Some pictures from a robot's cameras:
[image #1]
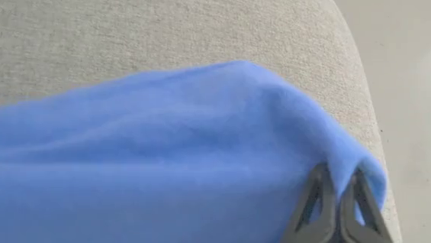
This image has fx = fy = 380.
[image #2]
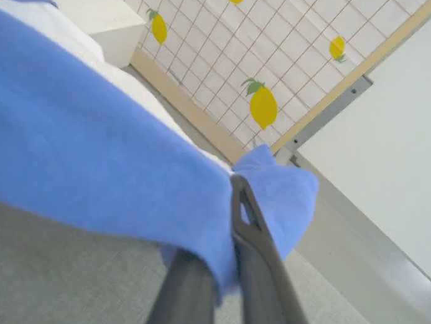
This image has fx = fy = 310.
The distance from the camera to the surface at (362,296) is 87 cm.
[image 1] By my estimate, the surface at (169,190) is 13 cm from the camera.
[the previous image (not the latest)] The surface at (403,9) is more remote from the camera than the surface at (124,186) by 73 cm.
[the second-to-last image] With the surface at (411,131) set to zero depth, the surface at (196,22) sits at -46 cm.
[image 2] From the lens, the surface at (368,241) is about 97 cm away.
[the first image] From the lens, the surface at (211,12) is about 24 cm away.
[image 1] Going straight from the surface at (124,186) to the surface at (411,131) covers 71 cm.
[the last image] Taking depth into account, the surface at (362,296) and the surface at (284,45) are 73 cm apart.
